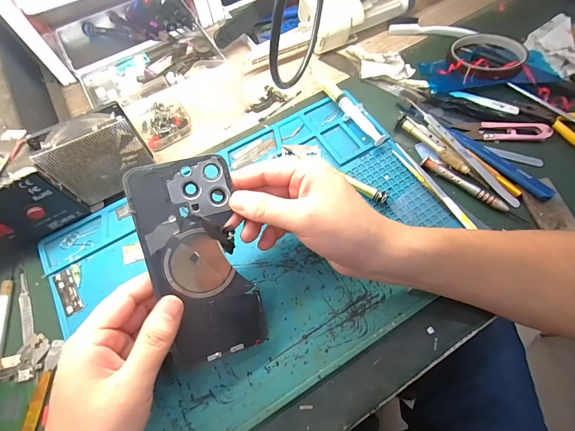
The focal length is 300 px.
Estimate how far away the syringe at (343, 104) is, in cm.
36.5
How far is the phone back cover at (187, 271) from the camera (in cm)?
23.2
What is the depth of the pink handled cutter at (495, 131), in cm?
34.7
